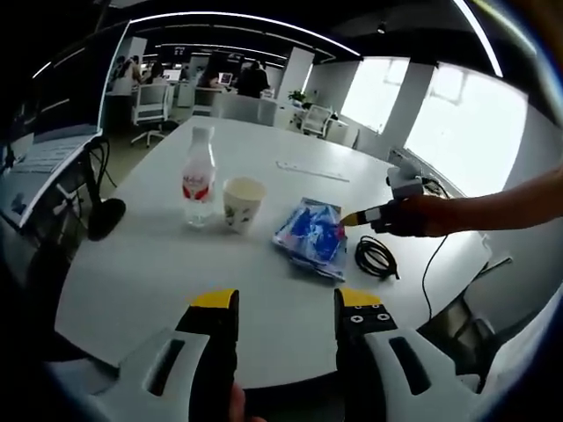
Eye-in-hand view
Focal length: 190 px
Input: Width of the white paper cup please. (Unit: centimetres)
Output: 6.0
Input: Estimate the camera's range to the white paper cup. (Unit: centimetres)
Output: 28.0
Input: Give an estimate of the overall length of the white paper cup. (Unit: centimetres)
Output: 9.1
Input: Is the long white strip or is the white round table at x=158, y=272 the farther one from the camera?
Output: long white strip
